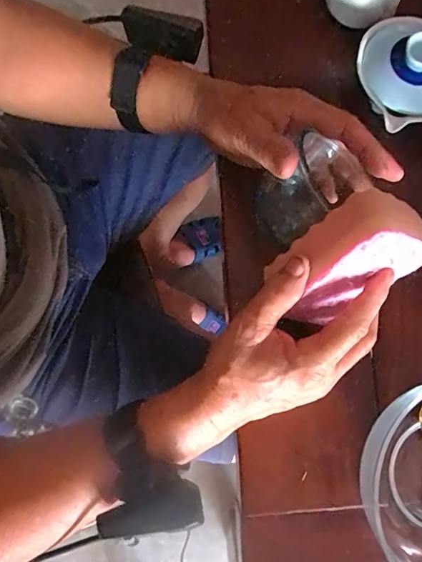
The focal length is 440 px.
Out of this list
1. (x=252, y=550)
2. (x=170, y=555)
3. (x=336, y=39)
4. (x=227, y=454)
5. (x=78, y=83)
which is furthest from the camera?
(x=170, y=555)

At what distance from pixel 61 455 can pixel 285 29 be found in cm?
48.1

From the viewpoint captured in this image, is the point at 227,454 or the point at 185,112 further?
the point at 227,454

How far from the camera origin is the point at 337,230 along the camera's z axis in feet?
0.980

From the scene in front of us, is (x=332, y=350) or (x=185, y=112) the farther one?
(x=185, y=112)

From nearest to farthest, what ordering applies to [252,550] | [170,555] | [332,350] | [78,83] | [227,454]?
[332,350] → [252,550] → [78,83] → [227,454] → [170,555]

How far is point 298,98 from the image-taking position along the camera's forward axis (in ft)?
1.124

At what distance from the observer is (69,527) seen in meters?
0.321

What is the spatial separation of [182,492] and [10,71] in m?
0.383

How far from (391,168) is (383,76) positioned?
94 mm

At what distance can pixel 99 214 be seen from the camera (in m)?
0.603

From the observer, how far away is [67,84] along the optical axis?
0.395 meters

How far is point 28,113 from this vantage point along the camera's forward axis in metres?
0.429

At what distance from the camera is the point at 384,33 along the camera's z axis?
15.83 inches

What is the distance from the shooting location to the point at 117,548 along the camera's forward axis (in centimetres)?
97.3

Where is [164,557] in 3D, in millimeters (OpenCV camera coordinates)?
(-104, 624, 961)

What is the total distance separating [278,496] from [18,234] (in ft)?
1.124

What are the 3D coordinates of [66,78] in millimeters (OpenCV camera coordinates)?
(-124, -175, 393)

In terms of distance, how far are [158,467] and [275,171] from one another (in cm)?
23.1

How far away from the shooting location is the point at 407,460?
363 mm

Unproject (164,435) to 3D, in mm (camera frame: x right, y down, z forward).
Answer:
(-34, 115, 321)

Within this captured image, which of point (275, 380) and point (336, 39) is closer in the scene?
point (275, 380)

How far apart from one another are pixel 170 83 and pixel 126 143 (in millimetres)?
224
